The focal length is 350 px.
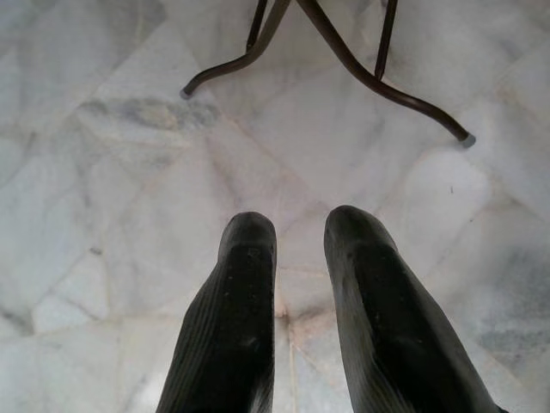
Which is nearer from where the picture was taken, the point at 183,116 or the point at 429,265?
the point at 429,265

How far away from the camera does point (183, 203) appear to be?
0.780m

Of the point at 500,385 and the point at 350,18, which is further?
the point at 350,18

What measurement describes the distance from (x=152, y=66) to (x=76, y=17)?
303 millimetres

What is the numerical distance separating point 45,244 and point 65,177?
16.9 cm

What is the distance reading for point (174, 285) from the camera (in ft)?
2.425

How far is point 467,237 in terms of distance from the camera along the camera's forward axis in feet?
2.132

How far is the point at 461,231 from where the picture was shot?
654 mm

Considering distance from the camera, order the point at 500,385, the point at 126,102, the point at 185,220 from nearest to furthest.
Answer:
the point at 500,385 < the point at 185,220 < the point at 126,102

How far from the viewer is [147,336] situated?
2.385 feet

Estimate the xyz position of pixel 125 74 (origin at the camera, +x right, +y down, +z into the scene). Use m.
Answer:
(-0.387, -0.342, 0.889)

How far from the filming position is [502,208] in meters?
0.650

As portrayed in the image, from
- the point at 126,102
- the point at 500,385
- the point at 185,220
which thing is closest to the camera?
the point at 500,385

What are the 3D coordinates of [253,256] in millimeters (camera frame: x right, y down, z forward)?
(-5, 10, 73)

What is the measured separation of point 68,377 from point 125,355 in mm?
144

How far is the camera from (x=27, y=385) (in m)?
0.765

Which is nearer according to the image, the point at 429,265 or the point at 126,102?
the point at 429,265

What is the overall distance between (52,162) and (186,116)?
369 mm

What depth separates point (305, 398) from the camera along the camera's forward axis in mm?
637

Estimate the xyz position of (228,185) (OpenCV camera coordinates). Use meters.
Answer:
(-0.105, -0.049, 0.768)

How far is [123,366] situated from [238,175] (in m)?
0.468

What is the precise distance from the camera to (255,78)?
0.823 metres

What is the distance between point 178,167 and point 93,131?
10.36 inches
